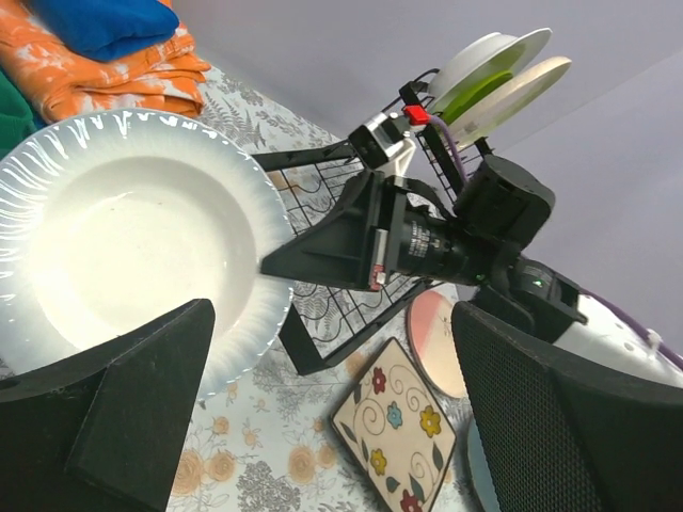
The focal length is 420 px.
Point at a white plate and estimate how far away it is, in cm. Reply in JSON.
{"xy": [496, 53], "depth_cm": 48.4}
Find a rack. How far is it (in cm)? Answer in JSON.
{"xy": [331, 320], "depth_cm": 59.7}
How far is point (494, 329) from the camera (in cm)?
11.3
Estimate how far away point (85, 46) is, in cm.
42.4
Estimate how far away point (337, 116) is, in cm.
83.1
